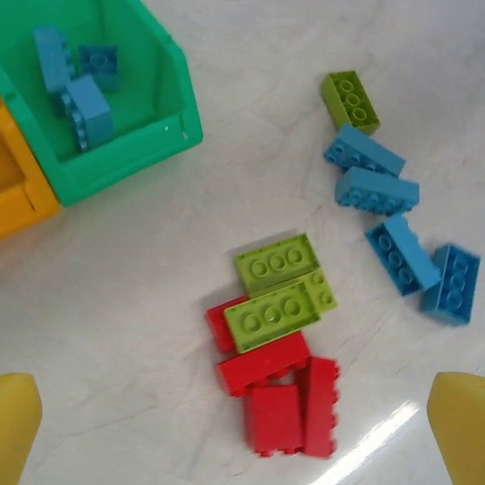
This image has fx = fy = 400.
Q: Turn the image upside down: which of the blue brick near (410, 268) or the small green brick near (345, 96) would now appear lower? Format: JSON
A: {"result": "the small green brick"}
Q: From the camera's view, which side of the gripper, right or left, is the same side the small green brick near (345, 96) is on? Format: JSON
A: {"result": "right"}
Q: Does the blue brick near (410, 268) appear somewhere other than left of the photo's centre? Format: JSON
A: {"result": "yes"}
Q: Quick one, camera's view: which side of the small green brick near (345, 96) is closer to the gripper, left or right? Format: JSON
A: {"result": "left"}
